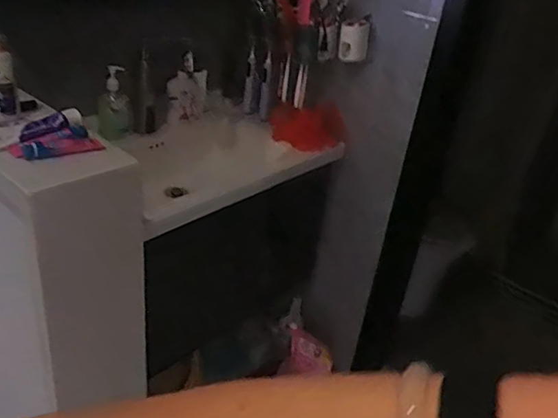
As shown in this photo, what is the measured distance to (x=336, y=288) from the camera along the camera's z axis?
2.041m

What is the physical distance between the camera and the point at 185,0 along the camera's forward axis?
141.1cm

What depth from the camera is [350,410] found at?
0.813 ft

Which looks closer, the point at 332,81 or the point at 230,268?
the point at 332,81

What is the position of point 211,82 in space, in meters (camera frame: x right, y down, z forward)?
(-0.194, -0.363, 1.523)

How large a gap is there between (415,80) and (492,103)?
0.375 metres

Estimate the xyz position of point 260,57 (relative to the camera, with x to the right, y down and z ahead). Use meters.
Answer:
(-0.053, -0.433, 1.510)

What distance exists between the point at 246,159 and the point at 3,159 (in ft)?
2.779

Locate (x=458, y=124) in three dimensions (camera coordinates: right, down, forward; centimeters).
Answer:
(54.1, -25.4, 159.6)

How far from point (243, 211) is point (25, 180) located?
897 mm

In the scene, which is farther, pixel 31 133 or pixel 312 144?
pixel 312 144

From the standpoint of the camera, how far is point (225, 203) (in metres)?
1.223

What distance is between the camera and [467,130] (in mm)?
1631

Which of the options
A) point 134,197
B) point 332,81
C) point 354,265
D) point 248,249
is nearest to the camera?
point 134,197

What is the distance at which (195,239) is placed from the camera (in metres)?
1.611

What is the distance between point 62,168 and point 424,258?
1543 millimetres

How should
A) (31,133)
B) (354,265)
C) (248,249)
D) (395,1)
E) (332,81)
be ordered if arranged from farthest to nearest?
(354,265), (248,249), (332,81), (395,1), (31,133)

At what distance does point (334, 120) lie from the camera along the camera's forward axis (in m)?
1.549

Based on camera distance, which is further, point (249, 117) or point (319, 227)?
point (319, 227)

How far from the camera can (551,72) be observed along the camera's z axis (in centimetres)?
179.2

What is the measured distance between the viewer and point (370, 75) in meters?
1.495

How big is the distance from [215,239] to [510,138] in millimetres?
1058

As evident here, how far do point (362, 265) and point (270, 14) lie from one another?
0.938m
